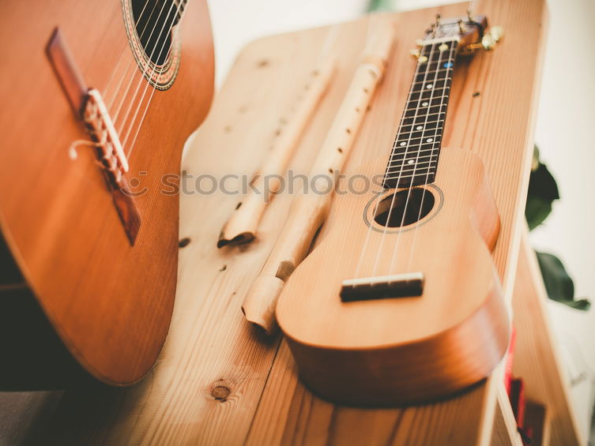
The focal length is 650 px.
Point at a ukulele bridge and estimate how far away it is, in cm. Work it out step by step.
Pixel: (382, 286)
Edges: (340, 291), (424, 282)
Size in pixels = √((424 − 340)² + (291 − 282)²) = 84 px
Real size ≈ 6.7 cm
Depth = focal length × real size / size in pixels = 650 × 6.7 / 84 = 51.8 cm
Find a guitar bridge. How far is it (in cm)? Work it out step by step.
Pixel: (97, 132)
Edges: (54, 31), (137, 236)
Size in pixels = √((137 − 54)² + (236 − 31)²) = 221 px
Real size ≈ 18.8 cm
Depth = focal length × real size / size in pixels = 650 × 18.8 / 221 = 55.3 cm
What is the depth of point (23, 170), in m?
0.474
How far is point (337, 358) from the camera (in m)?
0.495
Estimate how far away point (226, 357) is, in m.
0.604
